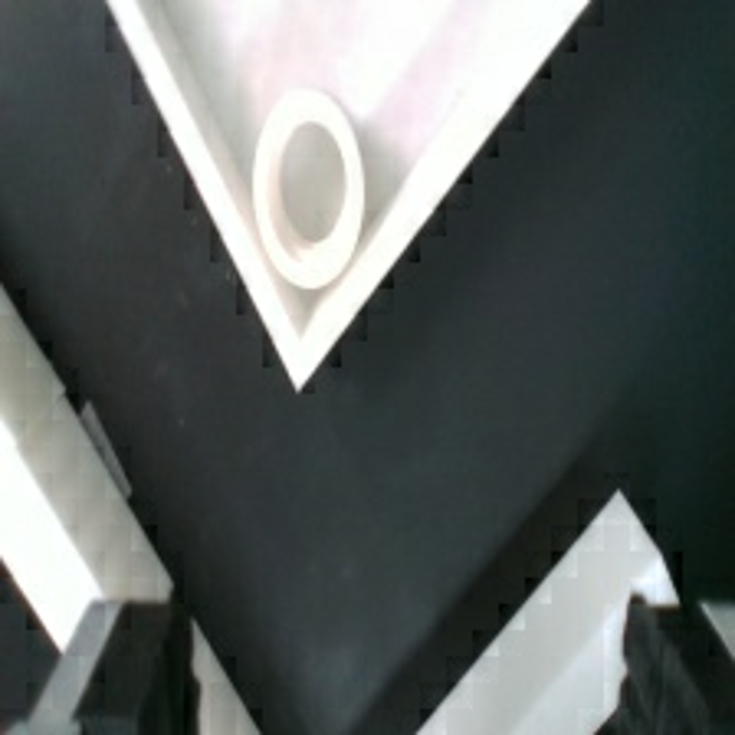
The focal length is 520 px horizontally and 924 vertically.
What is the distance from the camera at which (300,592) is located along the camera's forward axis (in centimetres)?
19.9

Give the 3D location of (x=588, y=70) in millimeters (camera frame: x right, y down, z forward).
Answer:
(70, -53, 168)

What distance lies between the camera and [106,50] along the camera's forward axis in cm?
16.5

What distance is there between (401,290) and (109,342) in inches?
4.02

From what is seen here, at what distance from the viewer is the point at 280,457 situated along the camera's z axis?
0.622ft

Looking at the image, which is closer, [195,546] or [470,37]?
[470,37]

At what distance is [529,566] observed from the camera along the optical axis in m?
0.198

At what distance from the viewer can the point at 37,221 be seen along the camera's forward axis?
17.4cm

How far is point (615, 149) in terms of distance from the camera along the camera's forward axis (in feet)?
0.565

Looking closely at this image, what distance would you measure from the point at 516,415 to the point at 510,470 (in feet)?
0.041

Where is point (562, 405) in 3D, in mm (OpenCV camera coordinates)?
(68, 9, 187)

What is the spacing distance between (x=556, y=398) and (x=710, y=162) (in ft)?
0.217

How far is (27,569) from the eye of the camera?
17.1cm

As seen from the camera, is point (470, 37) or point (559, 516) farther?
point (559, 516)

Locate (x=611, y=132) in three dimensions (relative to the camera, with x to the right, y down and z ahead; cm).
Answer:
(7.9, -4.2, 17.1)

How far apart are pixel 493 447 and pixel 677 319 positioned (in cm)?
6.8

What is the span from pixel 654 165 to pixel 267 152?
4.98 inches

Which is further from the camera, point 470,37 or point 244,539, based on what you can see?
point 244,539

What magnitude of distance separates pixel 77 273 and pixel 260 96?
0.073m

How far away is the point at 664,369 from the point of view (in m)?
0.185

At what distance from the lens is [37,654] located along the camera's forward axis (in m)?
0.206
